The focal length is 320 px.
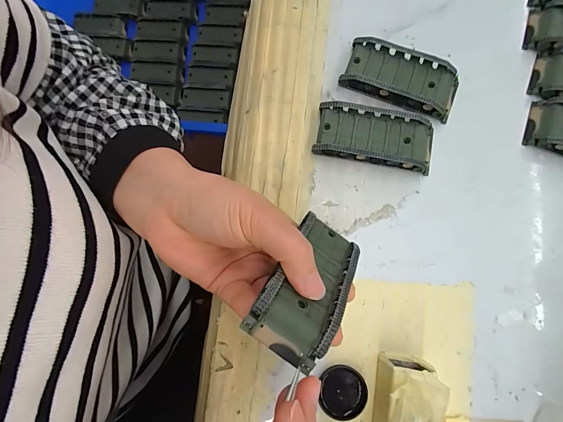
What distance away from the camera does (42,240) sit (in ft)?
0.515

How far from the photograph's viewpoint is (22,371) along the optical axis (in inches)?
6.08

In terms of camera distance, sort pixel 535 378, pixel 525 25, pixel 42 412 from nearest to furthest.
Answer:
pixel 42 412 → pixel 535 378 → pixel 525 25

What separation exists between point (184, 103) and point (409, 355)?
531 millimetres

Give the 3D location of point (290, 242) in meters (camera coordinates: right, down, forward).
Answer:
(0.005, 0.017, 0.168)

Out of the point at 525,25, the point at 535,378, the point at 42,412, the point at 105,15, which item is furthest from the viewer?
the point at 105,15

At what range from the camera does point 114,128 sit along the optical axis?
21.3 centimetres

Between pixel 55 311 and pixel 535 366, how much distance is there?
326mm

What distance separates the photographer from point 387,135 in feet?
0.854

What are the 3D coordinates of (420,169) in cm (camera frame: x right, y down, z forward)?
(11.1, -3.3, 25.5)

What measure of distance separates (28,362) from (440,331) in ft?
0.864

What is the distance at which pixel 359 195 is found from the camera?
265 mm

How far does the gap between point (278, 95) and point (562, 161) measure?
248 mm

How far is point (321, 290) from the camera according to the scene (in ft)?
0.571

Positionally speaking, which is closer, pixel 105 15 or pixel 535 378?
pixel 535 378

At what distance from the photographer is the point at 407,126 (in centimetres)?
26.2

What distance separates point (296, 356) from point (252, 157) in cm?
15.8

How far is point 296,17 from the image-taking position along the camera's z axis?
28.6cm

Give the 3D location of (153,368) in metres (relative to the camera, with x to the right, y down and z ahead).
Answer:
(-0.148, 0.181, 0.368)

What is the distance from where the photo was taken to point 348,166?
268mm

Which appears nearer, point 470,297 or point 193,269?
point 193,269

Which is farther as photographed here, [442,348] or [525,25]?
[525,25]

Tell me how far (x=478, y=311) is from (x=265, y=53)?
27.5cm
